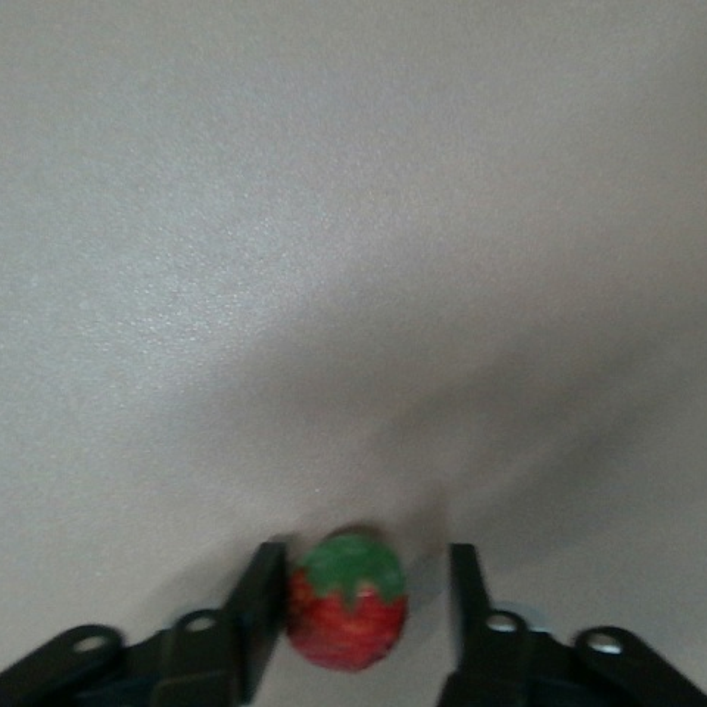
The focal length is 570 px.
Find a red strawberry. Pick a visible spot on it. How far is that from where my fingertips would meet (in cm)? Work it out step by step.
Where the fingertips would meet: at (366, 575), depth ≈ 16.4 cm
Red strawberry: at (346, 610), depth ≈ 13.9 cm
Ahead = object depth − fingertip depth = 13.9 − 16.4 = -2.5 cm
Right of the fingertips ≈ -0.3 cm
Down from the fingertips ≈ -0.1 cm
Distance = √(ahead² + right² + down²) = √((-2.5)² + (-0.3)² + (-0.1)²) = 2.5 cm
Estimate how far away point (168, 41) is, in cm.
14.7
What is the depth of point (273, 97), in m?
0.151
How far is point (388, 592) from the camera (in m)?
0.144
